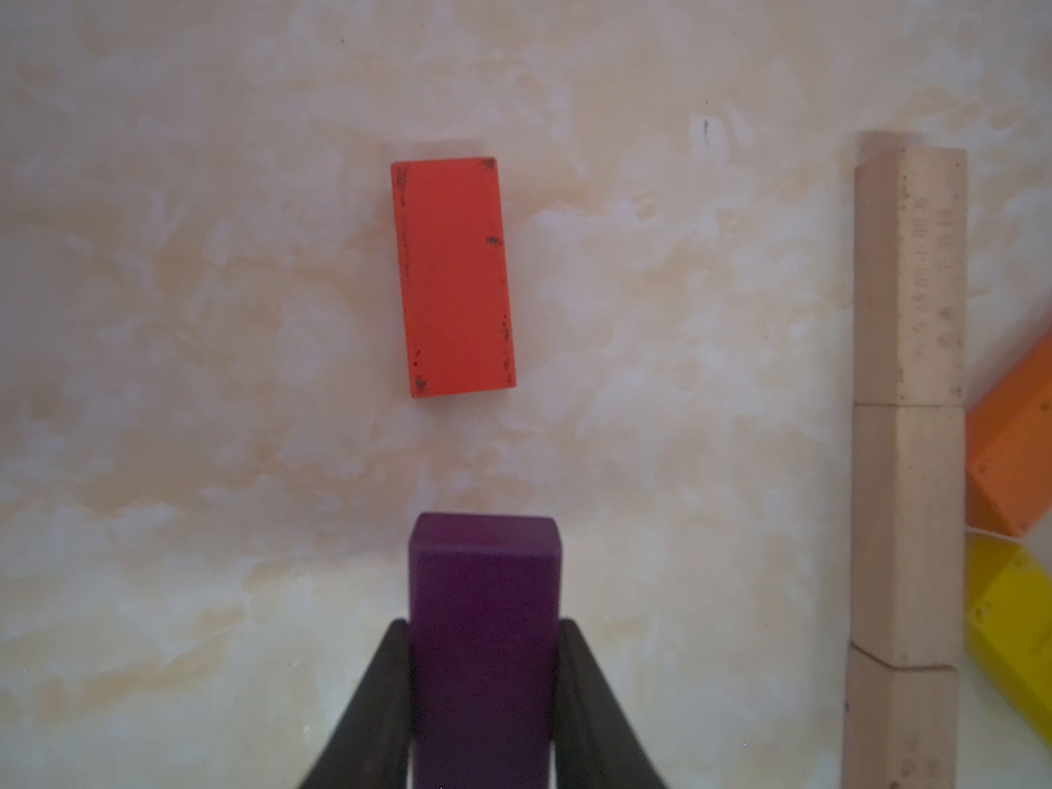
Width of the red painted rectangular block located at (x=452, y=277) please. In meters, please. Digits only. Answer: 0.029
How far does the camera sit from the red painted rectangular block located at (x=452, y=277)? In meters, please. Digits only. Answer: 0.122
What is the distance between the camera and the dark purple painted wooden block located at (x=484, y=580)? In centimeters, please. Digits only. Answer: 8.1
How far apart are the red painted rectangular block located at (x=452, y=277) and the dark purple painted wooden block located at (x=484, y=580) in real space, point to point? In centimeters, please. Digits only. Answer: 7.5
